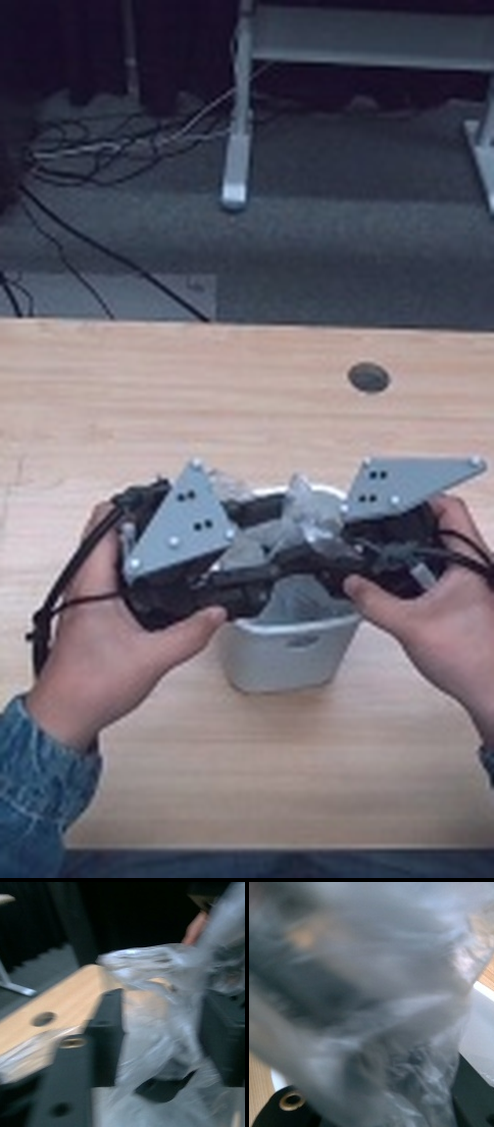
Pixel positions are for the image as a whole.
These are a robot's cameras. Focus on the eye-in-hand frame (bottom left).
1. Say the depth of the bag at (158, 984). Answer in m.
0.122m
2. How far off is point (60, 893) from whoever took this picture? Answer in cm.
142.4cm
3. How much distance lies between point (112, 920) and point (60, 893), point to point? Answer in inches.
14.8in
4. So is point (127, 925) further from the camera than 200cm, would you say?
No
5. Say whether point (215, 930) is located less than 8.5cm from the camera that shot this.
No
